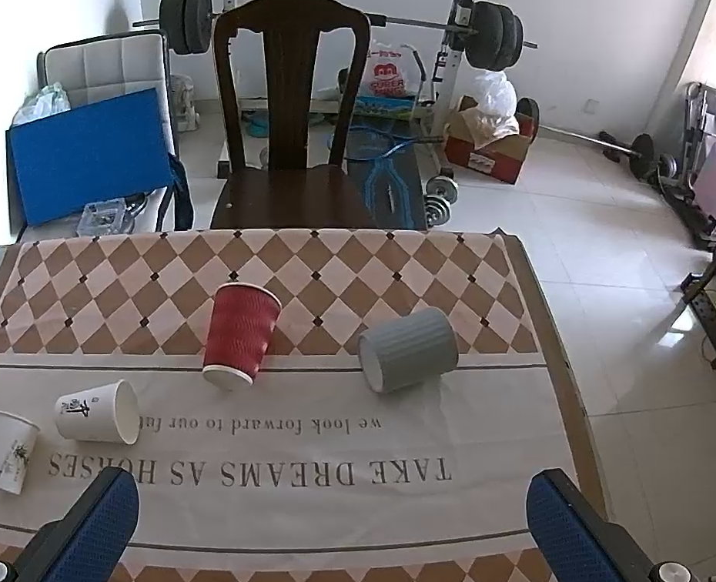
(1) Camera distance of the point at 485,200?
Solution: 212.0 centimeters
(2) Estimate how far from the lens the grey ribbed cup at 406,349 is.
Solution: 54.8 centimeters
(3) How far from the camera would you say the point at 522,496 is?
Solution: 51.7 centimeters
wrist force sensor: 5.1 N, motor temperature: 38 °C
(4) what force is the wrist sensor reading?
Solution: the wrist force sensor reads 5.1 N.
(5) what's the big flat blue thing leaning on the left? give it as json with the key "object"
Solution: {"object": "flat blue rectangular board or panel"}
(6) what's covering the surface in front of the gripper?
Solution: it's a tablecloth with a brown and beige diamond pattern and some printed text.
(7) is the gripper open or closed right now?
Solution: it's open, with its two fingers wide apart.
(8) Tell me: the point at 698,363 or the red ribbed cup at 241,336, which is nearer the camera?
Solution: the red ribbed cup at 241,336
